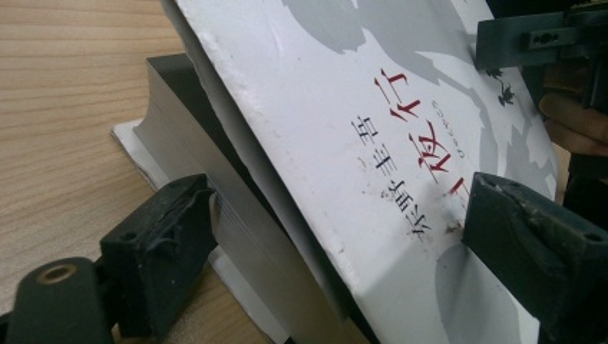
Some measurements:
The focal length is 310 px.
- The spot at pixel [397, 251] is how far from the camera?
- Its depth is about 7.6 cm.
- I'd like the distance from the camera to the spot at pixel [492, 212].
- About 8.1 cm.
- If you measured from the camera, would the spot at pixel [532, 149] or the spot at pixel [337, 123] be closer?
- The closer one is the spot at pixel [337, 123].
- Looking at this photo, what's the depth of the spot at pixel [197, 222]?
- Estimated at 8.0 cm.
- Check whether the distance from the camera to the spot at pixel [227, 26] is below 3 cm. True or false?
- False
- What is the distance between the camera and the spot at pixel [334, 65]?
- Looks like 8.0 cm.
